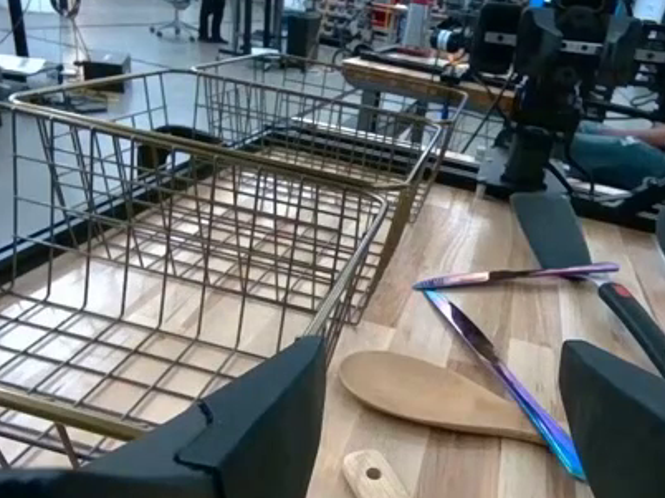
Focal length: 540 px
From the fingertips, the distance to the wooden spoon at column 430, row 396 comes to 25.1 cm.
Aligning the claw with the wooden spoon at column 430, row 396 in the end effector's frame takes 0.9 cm right and 13.6 cm down.
